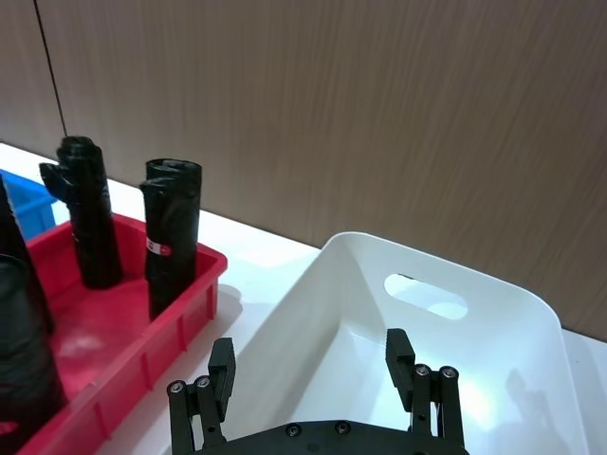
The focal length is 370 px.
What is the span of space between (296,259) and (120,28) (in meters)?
0.38

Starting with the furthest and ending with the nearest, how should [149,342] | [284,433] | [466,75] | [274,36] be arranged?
1. [274,36]
2. [466,75]
3. [149,342]
4. [284,433]

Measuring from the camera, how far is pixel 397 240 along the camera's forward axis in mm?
478

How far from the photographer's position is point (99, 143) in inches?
23.27

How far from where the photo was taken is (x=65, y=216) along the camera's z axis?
514mm

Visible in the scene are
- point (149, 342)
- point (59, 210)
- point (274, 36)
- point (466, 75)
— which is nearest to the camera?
point (149, 342)

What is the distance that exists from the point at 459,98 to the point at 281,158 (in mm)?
220

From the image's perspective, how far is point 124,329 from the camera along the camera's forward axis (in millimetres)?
364

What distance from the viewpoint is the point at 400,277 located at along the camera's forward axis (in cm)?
49.6

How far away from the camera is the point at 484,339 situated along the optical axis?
34.1 cm

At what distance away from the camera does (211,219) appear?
1.831 feet

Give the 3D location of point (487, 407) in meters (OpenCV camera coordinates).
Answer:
(0.167, 0.161, 0.333)

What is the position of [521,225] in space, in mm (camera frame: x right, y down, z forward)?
(243, -3, 410)

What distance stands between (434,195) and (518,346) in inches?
7.20

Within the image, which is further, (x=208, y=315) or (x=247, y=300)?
(x=247, y=300)

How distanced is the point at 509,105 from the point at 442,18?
10.6 cm

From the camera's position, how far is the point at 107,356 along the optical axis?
337 millimetres

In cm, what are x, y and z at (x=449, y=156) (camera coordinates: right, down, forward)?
(16.1, -7.8, 40.6)

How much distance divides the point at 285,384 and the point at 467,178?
0.939ft

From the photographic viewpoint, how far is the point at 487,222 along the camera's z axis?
1.387 feet

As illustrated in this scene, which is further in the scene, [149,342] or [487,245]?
[487,245]

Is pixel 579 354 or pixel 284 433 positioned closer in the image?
pixel 284 433

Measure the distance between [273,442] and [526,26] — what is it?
38.8 centimetres
